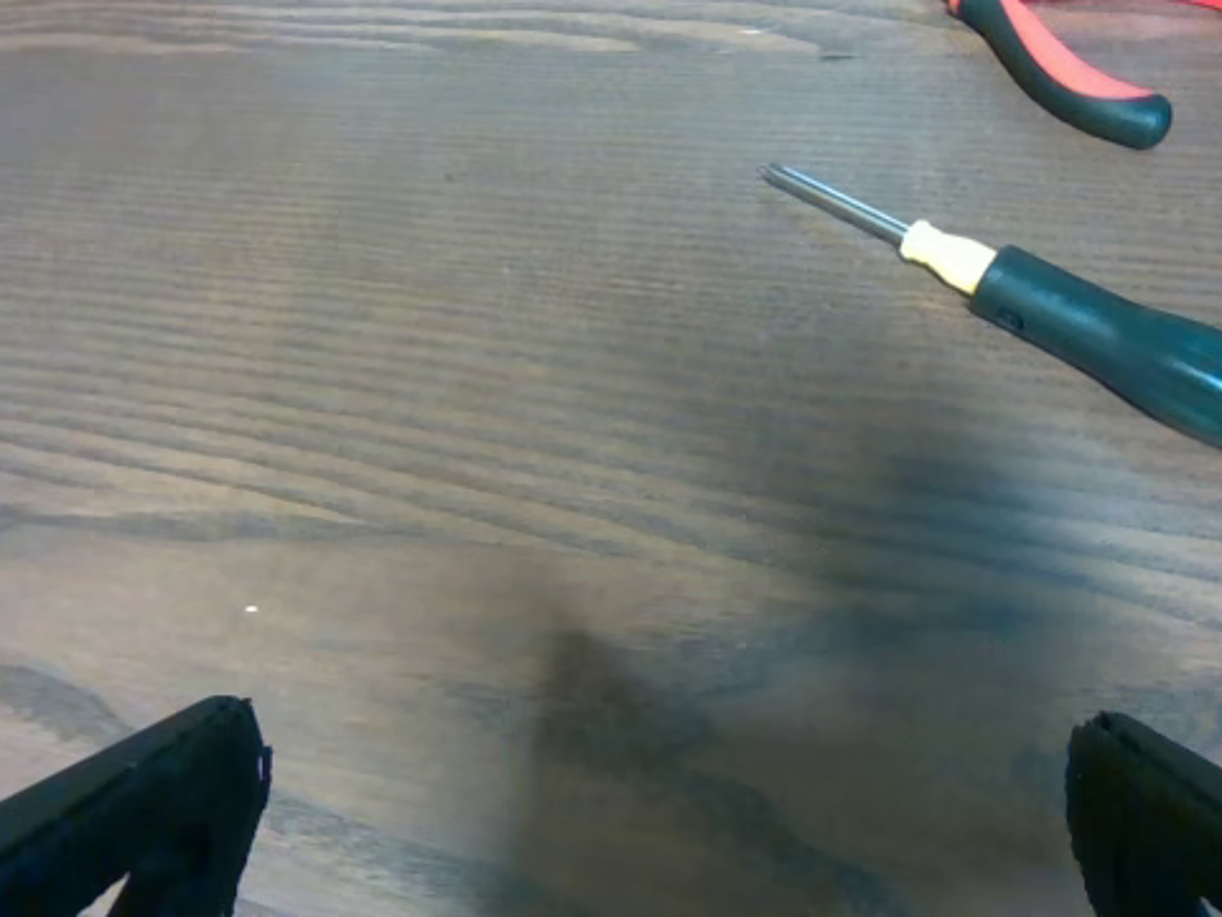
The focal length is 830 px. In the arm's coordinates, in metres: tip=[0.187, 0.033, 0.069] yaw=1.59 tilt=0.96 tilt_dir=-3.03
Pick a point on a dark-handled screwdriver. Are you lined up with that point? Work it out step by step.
Dark-handled screwdriver: pixel (1177, 365)
Where the gripper would land, going straight down: (717, 821)
Error right in the picture ≈ 0.105 m
Error up in the picture ≈ 0.090 m
Picture right, in the arm's axes = (cos(yaw), sin(yaw)) = (cos(1.59), sin(1.59)) = (-0.019, 1.000)
Picture up, in the arm's axes = (-sin(yaw), cos(yaw)) = (-1.000, -0.019)
Move = error right * picture right + error up * picture up = 0.105 * (-0.019, 1.000) + 0.090 * (-1.000, -0.019) = (-0.092, 0.103) m
Goal = tip + move = (0.187, 0.033) + (-0.092, 0.103) = (0.095, 0.136) m
Length of the move = sqrt((-0.092)^2 + 0.103^2) = 0.138 m
Lined up (within 0.02 m)? 0.138 >= 0.02, so no
